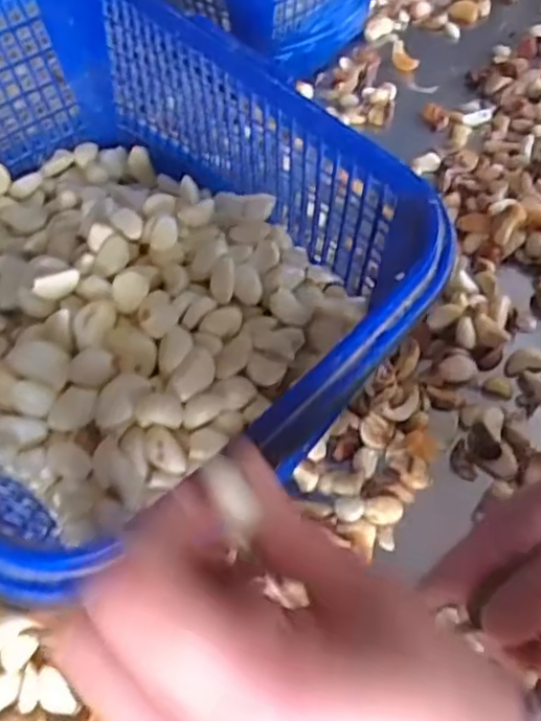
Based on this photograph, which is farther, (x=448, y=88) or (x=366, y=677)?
(x=448, y=88)

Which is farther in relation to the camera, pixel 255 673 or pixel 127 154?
pixel 127 154

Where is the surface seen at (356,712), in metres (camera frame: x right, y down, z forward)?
(0.018, 0.071, 0.143)

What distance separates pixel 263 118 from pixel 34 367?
175mm

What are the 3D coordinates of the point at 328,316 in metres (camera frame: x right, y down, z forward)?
(0.031, -0.024, 0.359)

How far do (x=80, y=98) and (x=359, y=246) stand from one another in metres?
0.263

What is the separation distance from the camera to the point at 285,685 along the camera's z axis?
14.0 cm

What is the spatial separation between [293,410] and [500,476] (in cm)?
21.2

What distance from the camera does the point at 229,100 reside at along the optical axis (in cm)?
36.0

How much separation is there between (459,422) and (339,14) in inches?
14.33

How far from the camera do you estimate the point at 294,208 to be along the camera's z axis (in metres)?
0.372

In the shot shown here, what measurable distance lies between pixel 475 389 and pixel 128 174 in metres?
0.286

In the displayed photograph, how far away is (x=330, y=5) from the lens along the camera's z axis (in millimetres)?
520

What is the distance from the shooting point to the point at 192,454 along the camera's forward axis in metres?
0.320

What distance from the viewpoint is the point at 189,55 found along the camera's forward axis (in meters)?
0.363

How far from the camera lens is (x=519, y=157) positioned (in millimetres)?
526

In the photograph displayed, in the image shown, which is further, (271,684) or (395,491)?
(395,491)

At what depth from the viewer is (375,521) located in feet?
1.305

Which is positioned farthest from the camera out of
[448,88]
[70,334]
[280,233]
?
[448,88]

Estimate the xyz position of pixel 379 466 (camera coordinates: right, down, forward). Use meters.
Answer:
(0.069, 0.066, 0.422)

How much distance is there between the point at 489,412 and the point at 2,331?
29.7 cm

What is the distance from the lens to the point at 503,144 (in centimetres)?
53.7

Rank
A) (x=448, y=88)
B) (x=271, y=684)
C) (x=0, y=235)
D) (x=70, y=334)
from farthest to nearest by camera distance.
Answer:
1. (x=448, y=88)
2. (x=0, y=235)
3. (x=70, y=334)
4. (x=271, y=684)
